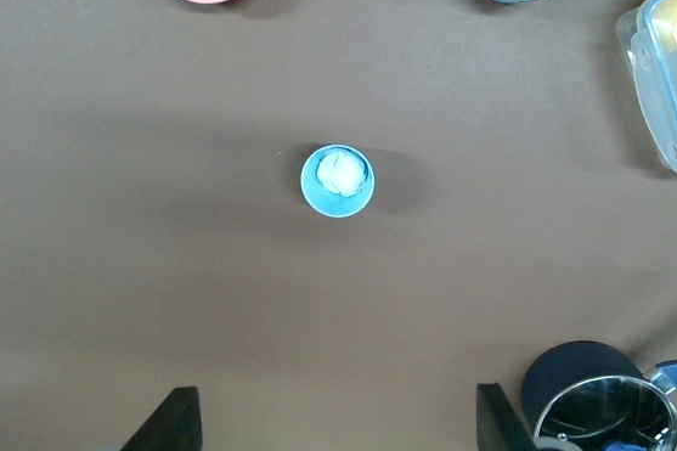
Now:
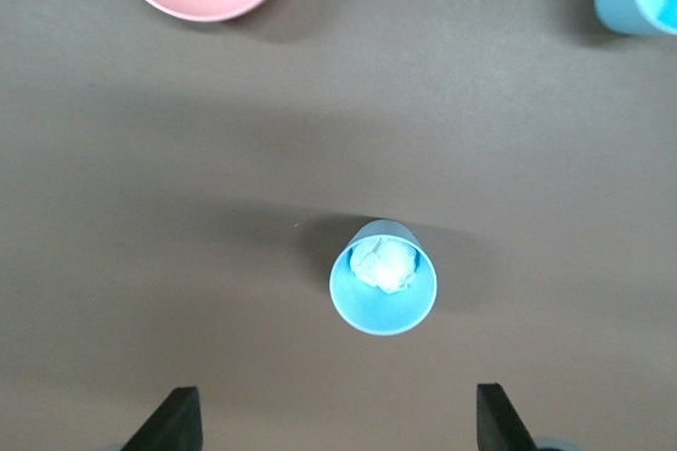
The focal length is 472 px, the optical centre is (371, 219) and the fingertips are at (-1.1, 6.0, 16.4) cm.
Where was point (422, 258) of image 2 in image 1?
[368, 169]
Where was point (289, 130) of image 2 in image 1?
[272, 82]
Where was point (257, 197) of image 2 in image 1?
[249, 133]
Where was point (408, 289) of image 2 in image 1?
[361, 193]
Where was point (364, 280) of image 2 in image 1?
[328, 188]
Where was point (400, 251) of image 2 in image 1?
[353, 163]
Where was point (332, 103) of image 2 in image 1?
[301, 61]
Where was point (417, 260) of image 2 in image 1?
[366, 172]
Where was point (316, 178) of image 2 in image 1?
[292, 116]
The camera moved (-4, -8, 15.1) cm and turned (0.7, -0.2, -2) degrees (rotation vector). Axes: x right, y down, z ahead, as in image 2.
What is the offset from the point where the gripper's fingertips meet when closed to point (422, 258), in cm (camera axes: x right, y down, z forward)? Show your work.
Same point in image 1: (368, 169)
Lens distortion: small
Corrected for the turn = (368, 169) rotated by (-0.7, 0.2, 2) degrees = (371, 175)
Shift in y = 175 - 258 = -83 px
Pixels from centre = 175 - 219 = -44 px
Depth = (focal length · move down - pixels from centre · move ahead) / shift = (472 · (-8) - (-44) · 15.1) / (-83) = (-3776 - (-664.4)) / (-83) = -3111.6 / (-83) = 37.5 cm
Right of the camera = (x - centre x) · depth / focal length = (422 - 371) · 37.5 / 472 = 4.1 cm
Down from the camera = (y - centre y) · depth / focal length = (258 - 219) · 37.5 / 472 = 3.1 cm
From the fingertips = (right, down, depth) - fingertips = (4.1, 3.1, 37.5) - (-1.1, 6.0, 16.4) = (5.2, -2.9, 21.1) cm
If I closed now, would that point be between the fingertips? no
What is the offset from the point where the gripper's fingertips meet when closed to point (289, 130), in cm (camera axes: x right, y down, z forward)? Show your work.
Same point in image 1: (272, 82)
Lens distortion: small
Corrected for the turn = (272, 82) rotated by (-0.7, 0.2, 2) degrees = (279, 85)
Shift in y = 85 - 130 = -45 px
Pixels from centre = 85 - 219 = -134 px
Depth = (focal length · move down - pixels from centre · move ahead) / shift = (472 · (-8) - (-134) · 15.1) / (-45) = (-3776 - (-2023.4)) / (-45) = -1752.6 / (-45) = 38.9 cm
Right of the camera = (x - centre x) · depth / focal length = (289 - 371) · 38.9 / 472 = -6.8 cm
Down from the camera = (y - centre y) · depth / focal length = (130 - 219) · 38.9 / 472 = -7.3 cm
From the fingertips = (right, down, depth) - fingertips = (-6.8, -7.3, 38.9) - (-1.1, 6.0, 16.4) = (-5.7, -13.3, 22.5) cm
If I closed now, would that point be between the fingertips? no
